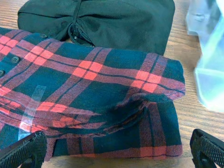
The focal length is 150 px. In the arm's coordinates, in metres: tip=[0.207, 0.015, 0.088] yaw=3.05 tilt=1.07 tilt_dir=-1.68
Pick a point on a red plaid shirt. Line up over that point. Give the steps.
Red plaid shirt: at (81, 93)
Where the gripper would land: (110, 161)
Gap right in the picture ≈ -0.038 m
Gap up in the picture ≈ 0.069 m
Picture right, in the arm's axes = (cos(yaw), sin(yaw)) = (cos(3.05), sin(3.05)) = (-0.996, 0.091)
Picture up, in the arm's axes = (-sin(yaw), cos(yaw)) = (-0.091, -0.996)
Move = gap right × picture right + gap up × picture up = -0.038 × (-0.996, 0.091) + 0.069 × (-0.091, -0.996) = (0.032, -0.072) m
New position = tip + move = (0.207, 0.015) + (0.032, -0.072) = (0.239, -0.057) m
Distance to move = √(0.032² + (-0.072)²) = 0.079 m
Lined up before the move (within 0.02 m)? 0.079 ≥ 0.02, so no
